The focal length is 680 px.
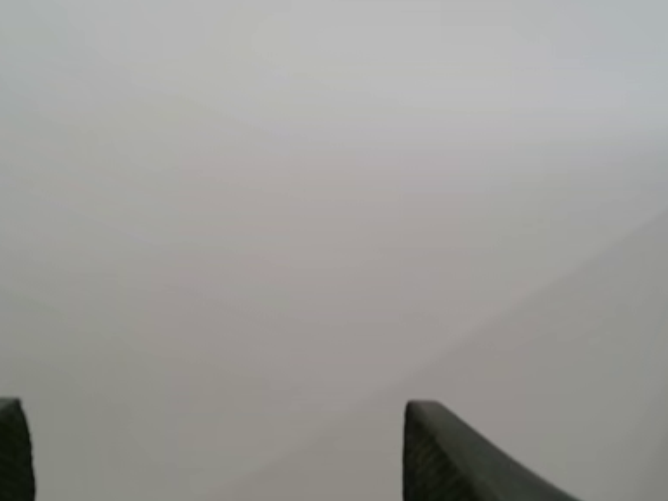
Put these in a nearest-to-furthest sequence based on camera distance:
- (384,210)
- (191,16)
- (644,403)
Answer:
(191,16)
(384,210)
(644,403)

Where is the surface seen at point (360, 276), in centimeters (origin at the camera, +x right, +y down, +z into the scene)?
(1.5, 1.5, 40.3)

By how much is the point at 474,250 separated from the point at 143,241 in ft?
0.65

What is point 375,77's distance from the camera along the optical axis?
0.39 meters

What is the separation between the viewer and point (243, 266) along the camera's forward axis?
38.7 centimetres

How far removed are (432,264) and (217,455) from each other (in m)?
0.17

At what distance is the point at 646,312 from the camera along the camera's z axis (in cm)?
45.1

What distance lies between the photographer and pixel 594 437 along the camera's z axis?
1.488 ft

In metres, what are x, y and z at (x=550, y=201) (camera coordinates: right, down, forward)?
(0.134, -0.030, 0.425)

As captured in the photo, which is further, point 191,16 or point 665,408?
point 665,408

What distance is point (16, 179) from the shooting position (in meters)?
0.35

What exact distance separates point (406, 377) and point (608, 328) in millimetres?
138

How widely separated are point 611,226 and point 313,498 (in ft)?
0.84

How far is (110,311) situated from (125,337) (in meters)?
0.02

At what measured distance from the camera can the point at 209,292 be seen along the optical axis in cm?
38.5

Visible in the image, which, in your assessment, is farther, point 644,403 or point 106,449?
point 644,403

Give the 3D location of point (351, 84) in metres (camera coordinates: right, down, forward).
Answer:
(0.010, -0.096, 0.386)

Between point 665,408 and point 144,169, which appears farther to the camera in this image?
point 665,408

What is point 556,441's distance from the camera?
448 millimetres

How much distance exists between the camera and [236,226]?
1.256 ft

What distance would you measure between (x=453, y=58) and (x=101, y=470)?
1.051 feet

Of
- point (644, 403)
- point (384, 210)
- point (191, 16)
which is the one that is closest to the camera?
point (191, 16)

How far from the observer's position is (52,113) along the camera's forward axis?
1.148 feet
